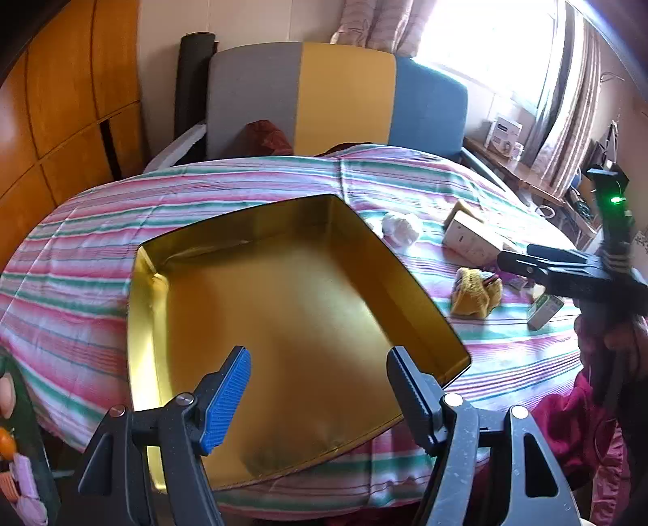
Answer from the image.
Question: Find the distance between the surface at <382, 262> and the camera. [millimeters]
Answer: Approx. 291 mm.

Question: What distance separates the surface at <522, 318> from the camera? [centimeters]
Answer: Approx. 29.8 cm.

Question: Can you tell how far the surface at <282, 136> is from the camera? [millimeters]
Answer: Approx. 828 mm.

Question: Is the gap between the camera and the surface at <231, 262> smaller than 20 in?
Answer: Yes.

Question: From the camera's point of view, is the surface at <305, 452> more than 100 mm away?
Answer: Yes.

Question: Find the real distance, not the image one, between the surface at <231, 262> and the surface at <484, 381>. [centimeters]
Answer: Approx. 34.5 cm.

